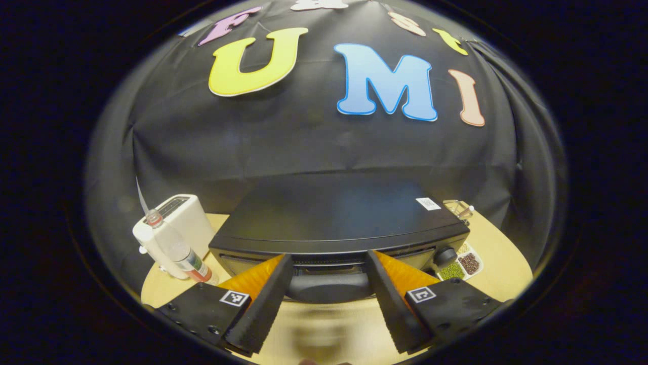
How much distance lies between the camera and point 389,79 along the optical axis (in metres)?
0.369

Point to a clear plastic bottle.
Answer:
(177, 248)

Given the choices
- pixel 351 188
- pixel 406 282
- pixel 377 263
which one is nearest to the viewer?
pixel 406 282

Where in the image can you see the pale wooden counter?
(501, 254)

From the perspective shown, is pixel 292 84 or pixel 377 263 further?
pixel 292 84

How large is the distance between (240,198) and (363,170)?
444mm

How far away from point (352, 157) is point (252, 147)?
314mm

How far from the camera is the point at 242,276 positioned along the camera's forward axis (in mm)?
92

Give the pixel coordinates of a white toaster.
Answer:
(177, 223)

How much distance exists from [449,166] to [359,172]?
38.2 centimetres

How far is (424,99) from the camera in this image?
1.265 ft

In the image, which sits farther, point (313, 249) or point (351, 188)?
point (351, 188)

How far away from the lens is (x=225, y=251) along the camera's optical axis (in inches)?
5.72

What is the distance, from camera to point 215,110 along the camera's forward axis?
1.234ft

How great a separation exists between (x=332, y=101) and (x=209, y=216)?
2.115 ft

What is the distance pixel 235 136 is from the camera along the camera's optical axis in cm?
42.8

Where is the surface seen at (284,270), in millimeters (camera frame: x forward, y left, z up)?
(117, 33, -81)

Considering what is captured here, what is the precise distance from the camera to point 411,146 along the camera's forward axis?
46.5 cm

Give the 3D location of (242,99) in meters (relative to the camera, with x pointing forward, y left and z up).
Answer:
(0.376, 0.245, 0.298)

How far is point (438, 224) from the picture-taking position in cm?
17.0
